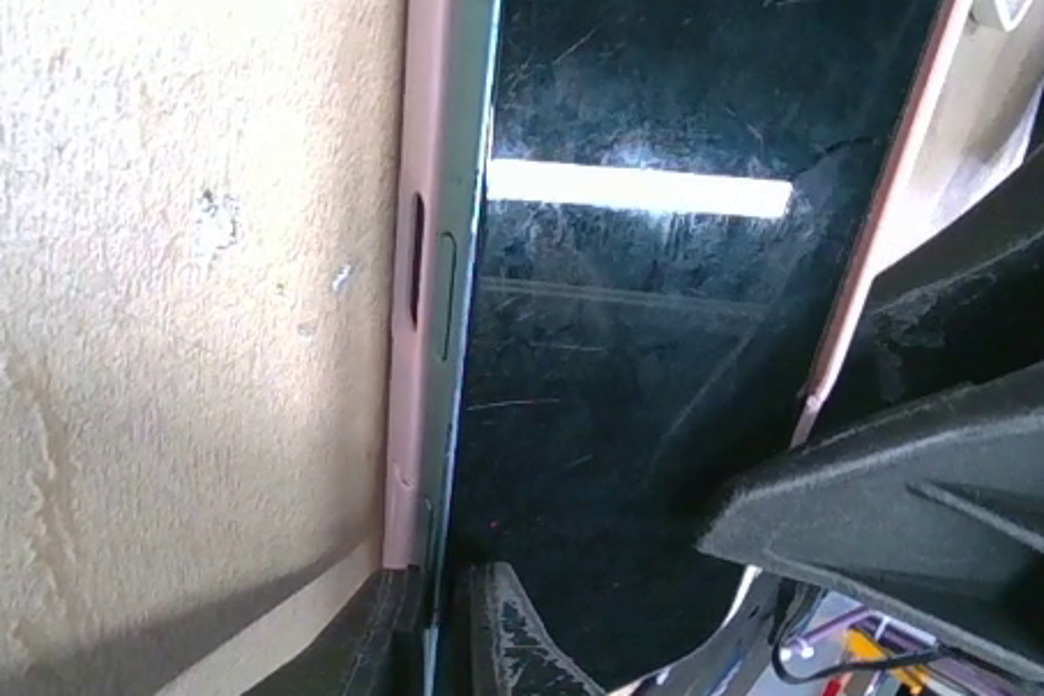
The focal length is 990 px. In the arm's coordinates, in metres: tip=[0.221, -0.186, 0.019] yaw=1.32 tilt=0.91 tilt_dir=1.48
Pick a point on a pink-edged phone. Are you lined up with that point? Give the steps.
Pink-edged phone: at (687, 14)
Where the gripper would land, going straight down: (440, 582)
Error right in the picture ≈ 0.036 m
Error up in the picture ≈ 0.075 m
Picture right, in the arm's axes = (cos(yaw), sin(yaw)) = (cos(1.32), sin(1.32)) = (0.248, 0.969)
Picture up, in the arm's axes = (-sin(yaw), cos(yaw)) = (-0.969, 0.248)
Move = error right × picture right + error up × picture up = 0.036 × (0.248, 0.969) + 0.075 × (-0.969, 0.248) = (-0.064, 0.053) m
Goal = tip + move = (0.221, -0.186) + (-0.064, 0.053) = (0.157, -0.133) m
Distance to move = √((-0.064)² + 0.053²) = 0.083 m
Lined up (within 0.02 m)? 0.083 ≥ 0.02, so no
